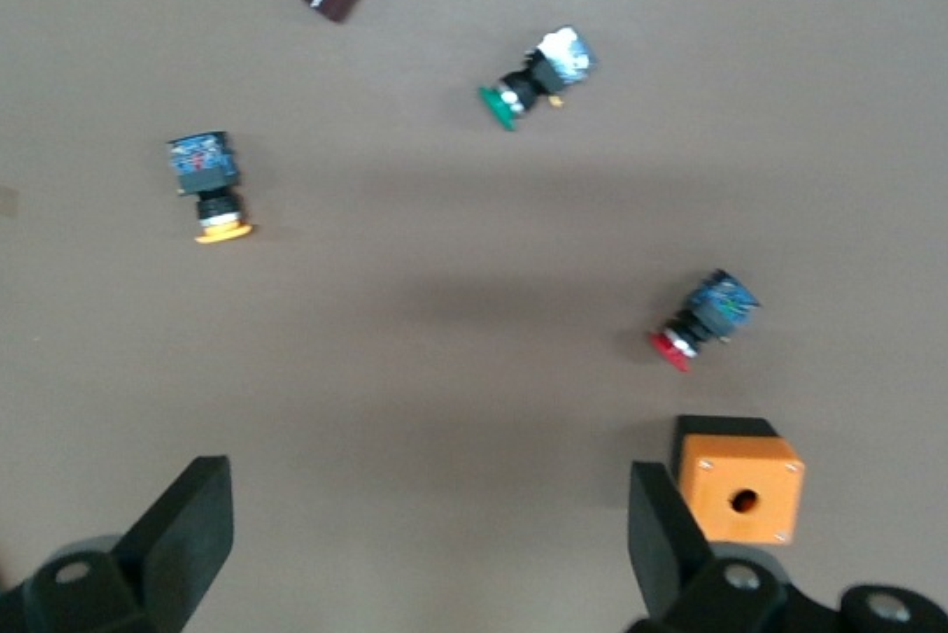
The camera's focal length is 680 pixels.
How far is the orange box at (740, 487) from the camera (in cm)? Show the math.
True size ≈ 7.7 cm
Opposite edges: (737, 540), (744, 435)
Apparent size = √((744 − 737)² + (540 − 435)²) = 105 px
Distance from the camera = focal length × true size ÷ apparent size = 680 × 7.7 ÷ 105 = 49.9 cm
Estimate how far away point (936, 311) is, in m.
0.523
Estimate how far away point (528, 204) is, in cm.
51.1
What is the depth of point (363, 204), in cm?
51.5
